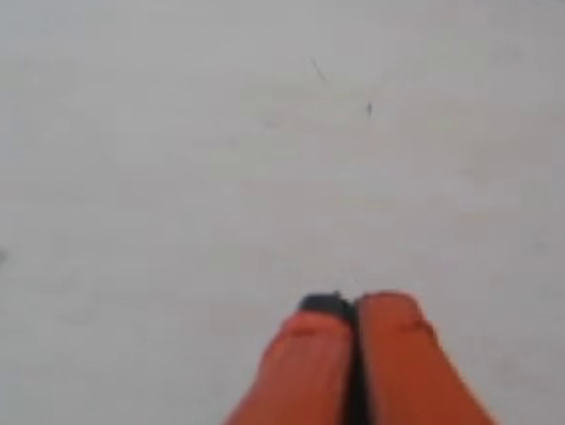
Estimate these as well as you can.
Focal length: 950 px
The estimated depth of point column 515, row 338 from the camera is 40 centimeters.
The estimated depth of point column 164, row 72 from the camera is 58 centimeters.
Taking depth into account, point column 294, row 2 and point column 422, row 90 are 15 centimeters apart.
Point column 313, row 251 has a depth from the camera of 44 centimeters.
Seen from the camera, point column 294, row 2 lies at a depth of 66 centimeters.
The distance from the camera to point column 474, row 334 comes out to 40 centimeters.
The vector from point column 313, row 251 to point column 474, row 334 has a length of 9 centimeters.
Point column 422, row 90 has a depth from the camera of 56 centimeters.
